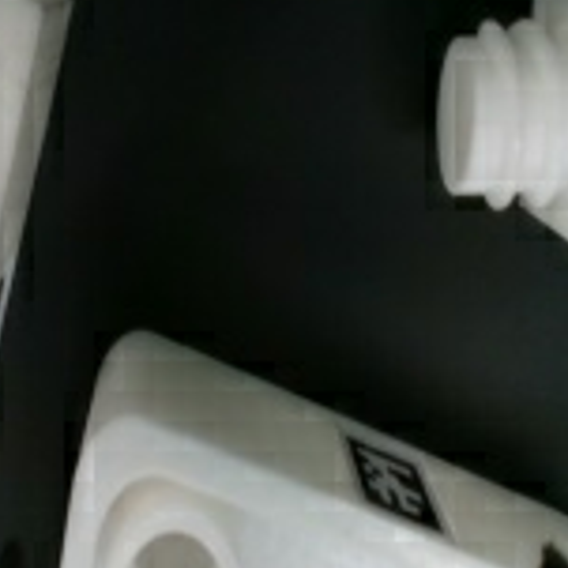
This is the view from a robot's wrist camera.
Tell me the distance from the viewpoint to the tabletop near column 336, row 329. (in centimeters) 16.0 centimeters
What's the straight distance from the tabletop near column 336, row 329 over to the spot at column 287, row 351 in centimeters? 1.4 centimeters
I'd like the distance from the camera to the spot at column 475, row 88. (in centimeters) 13.4 centimeters
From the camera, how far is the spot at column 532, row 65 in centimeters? 13.6 centimeters
